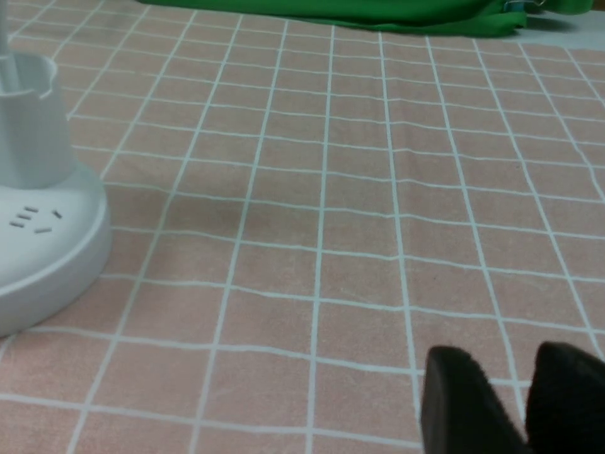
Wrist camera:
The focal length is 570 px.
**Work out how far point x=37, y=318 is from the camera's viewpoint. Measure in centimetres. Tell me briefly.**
The z-distance from the camera to point x=37, y=318 is 26.0 centimetres.

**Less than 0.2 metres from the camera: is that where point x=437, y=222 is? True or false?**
False.

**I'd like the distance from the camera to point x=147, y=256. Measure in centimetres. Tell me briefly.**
Point x=147, y=256 lies at roughly 30.3 centimetres from the camera.

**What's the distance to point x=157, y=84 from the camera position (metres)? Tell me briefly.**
The camera is separated from point x=157, y=84 by 0.440 metres.

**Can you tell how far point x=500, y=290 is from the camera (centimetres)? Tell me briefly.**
In camera coordinates, point x=500, y=290 has a depth of 31.4 centimetres.

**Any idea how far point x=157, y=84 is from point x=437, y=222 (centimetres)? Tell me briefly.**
The distance separating point x=157, y=84 and point x=437, y=222 is roughly 23.9 centimetres.

